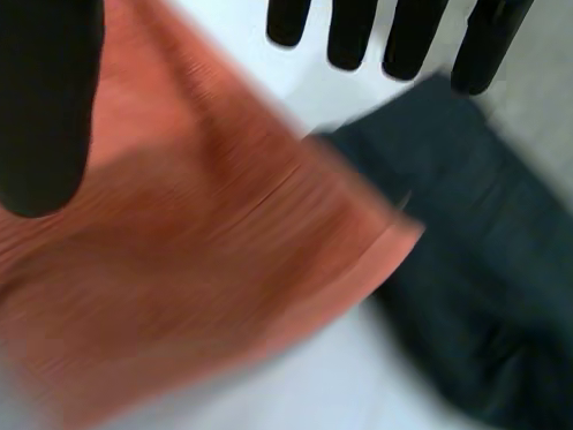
Check whether the surface at [318, 407] lies at a greater depth than the surface at [368, 189].
no
Identify whichever of the surface at [513, 90] and the surface at [310, 96] lies farther from the camera. Reply in plain English.
Farther: the surface at [513, 90]
Which has the larger depth value, the surface at [307, 356] or the surface at [454, 171]? Reply in plain English.
That would be the surface at [454, 171].
